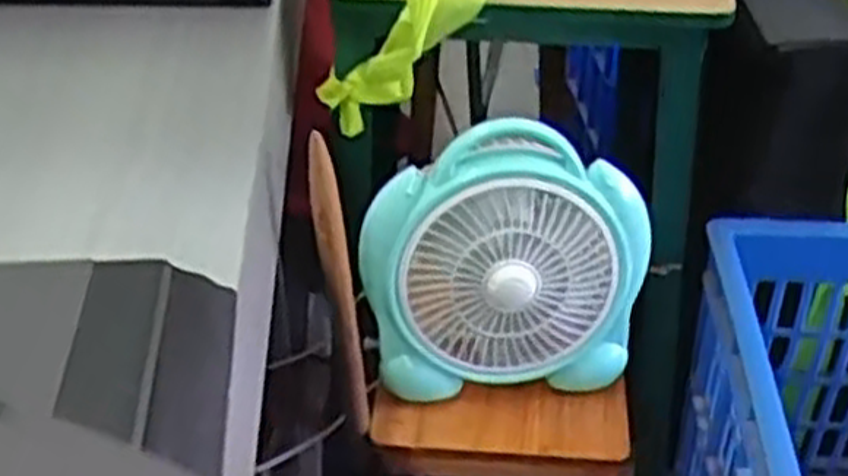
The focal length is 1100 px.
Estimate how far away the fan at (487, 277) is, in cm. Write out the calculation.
Endpoints: (358, 259), (650, 259)
True size ≈ 24.7 cm
Size in pixels = 650 - 358 = 292 px
Distance from the camera = focal length · true size / size in pixels = 1100 · 24.7 / 292 = 93.0 cm
